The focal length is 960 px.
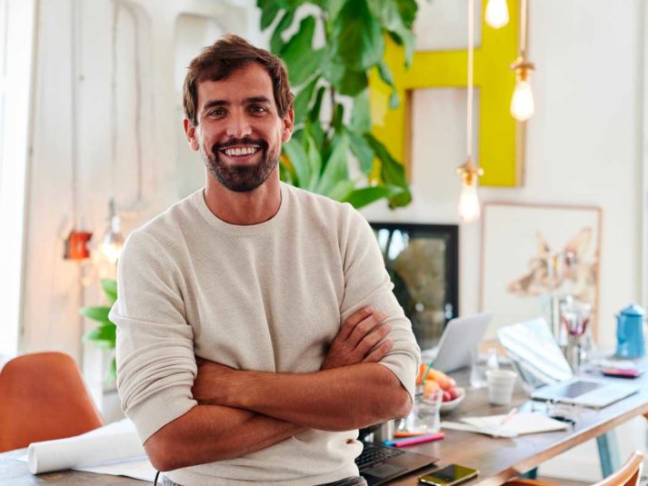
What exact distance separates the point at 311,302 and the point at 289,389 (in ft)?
0.64

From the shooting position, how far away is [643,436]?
4735mm

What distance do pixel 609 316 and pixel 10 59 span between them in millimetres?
3050

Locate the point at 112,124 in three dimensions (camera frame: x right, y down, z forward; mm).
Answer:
(-955, -533, 4315)

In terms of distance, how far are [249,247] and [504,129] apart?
3.21 metres

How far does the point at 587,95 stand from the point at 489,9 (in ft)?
5.97

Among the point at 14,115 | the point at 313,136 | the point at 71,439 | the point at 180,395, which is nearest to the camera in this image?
the point at 180,395

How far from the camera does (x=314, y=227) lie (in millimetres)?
2014

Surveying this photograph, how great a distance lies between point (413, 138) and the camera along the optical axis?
17.0 ft

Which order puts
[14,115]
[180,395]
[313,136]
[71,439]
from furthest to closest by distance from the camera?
[313,136] → [14,115] → [71,439] → [180,395]

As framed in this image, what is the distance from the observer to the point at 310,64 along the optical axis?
4727mm

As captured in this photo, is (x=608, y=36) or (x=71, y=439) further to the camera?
(x=608, y=36)

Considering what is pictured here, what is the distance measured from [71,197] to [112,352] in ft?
2.50

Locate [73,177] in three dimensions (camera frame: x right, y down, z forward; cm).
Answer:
(-108, -28, 414)

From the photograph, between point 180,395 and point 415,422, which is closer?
point 180,395

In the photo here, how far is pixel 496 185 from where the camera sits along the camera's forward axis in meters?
4.92

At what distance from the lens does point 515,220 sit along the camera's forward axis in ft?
16.1

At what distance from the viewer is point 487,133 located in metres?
4.94

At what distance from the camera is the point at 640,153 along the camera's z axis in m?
4.68

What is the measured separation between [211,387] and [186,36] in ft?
10.8

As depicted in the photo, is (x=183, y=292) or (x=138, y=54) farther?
(x=138, y=54)

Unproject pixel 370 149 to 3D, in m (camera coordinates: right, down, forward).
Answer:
(0.23, -0.47, 4.75)

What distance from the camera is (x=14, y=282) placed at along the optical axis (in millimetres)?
3960
